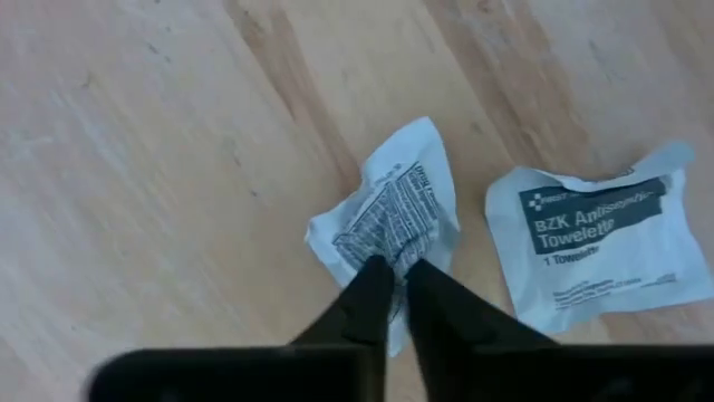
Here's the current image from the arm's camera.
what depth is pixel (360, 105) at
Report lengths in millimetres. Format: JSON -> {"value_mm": 96}
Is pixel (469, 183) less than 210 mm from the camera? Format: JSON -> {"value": true}
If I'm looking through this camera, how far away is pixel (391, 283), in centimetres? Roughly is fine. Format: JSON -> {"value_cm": 9}
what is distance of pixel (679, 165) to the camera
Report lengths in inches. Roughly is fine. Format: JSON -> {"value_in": 4}
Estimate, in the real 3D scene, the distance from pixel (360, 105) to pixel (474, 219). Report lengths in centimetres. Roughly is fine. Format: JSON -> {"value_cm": 4}
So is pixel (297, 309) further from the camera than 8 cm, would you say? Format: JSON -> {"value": true}
